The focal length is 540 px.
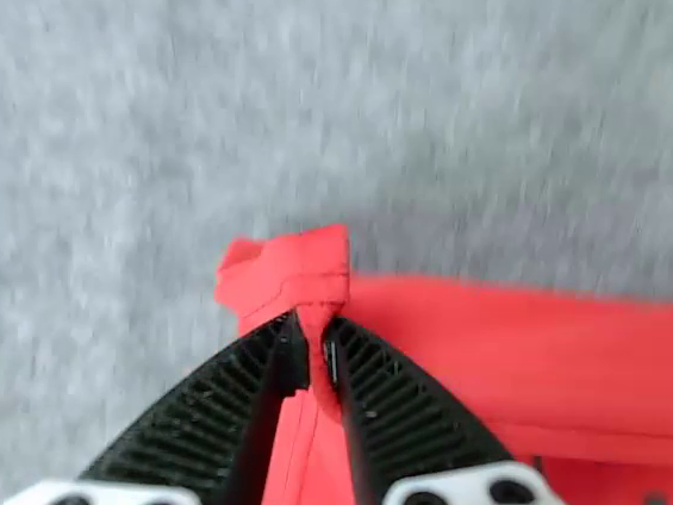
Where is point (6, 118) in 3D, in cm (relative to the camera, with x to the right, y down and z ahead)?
(-13.0, -5.3, 21.2)

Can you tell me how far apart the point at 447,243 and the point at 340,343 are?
98mm

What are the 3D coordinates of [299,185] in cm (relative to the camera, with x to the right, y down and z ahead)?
(-1.4, -2.6, 20.9)

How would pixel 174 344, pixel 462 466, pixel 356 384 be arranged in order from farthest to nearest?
pixel 174 344, pixel 356 384, pixel 462 466

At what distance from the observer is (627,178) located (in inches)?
8.15

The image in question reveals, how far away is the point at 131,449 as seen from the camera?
0.09 metres

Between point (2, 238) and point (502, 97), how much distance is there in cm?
20.1

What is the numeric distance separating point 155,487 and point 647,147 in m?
0.21

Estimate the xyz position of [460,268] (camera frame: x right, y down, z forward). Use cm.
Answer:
(4.7, 0.6, 20.7)

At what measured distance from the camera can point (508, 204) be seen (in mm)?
208

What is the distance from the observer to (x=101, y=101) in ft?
0.69

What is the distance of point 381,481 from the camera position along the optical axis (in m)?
0.08

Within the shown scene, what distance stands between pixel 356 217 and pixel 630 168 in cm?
10.6

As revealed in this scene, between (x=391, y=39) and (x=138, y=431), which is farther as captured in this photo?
(x=391, y=39)

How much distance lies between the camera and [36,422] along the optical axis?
0.21 m

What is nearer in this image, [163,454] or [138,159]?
[163,454]

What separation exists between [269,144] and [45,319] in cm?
10.9

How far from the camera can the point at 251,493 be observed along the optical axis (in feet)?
0.30

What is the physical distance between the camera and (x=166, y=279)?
20.8cm

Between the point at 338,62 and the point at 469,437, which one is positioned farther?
the point at 338,62

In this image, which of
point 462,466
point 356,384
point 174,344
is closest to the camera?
point 462,466

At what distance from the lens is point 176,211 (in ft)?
0.69

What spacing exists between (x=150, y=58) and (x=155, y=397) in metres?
0.13
